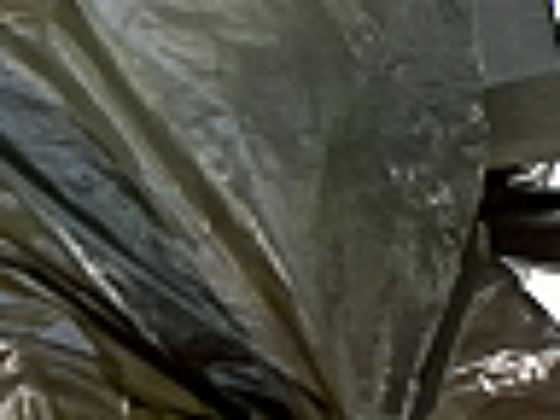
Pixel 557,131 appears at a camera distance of 21cm.
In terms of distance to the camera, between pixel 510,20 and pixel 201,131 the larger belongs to pixel 510,20.
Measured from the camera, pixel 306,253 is 12cm away.
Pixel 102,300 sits 12cm from the camera.
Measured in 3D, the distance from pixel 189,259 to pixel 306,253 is 3cm.
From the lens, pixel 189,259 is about 12cm away.
